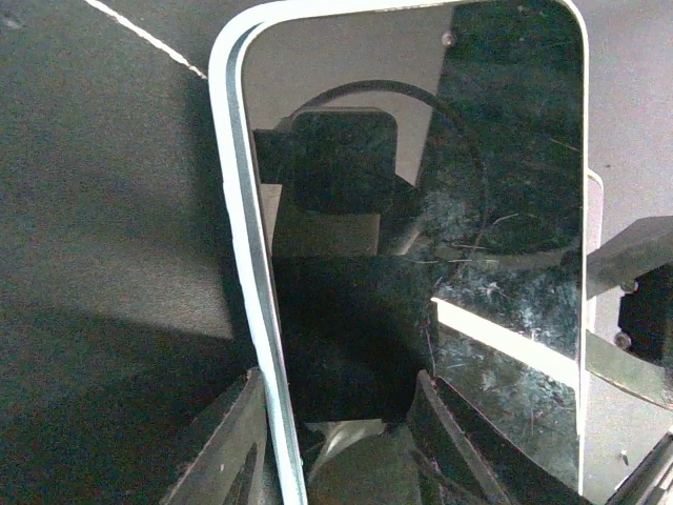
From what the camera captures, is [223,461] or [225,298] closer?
[223,461]

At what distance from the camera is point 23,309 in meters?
0.07

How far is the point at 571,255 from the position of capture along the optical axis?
101 millimetres

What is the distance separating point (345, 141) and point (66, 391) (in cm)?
7.5

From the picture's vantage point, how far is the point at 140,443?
0.08m

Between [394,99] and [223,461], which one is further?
[394,99]

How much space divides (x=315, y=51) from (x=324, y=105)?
12mm

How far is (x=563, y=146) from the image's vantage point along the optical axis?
0.11m

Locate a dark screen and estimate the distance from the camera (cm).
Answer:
[421, 210], 9.9 cm

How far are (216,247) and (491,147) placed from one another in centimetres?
7.1

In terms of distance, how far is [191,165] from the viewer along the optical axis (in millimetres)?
88

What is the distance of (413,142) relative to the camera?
98 mm

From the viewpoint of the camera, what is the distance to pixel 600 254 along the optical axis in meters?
0.13

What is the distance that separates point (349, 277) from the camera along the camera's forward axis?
0.320ft

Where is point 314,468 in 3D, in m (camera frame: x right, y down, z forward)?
(-0.006, 0.052, 0.100)

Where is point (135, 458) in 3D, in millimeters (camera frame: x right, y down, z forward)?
(-42, 42, 84)

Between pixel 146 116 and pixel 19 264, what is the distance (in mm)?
35
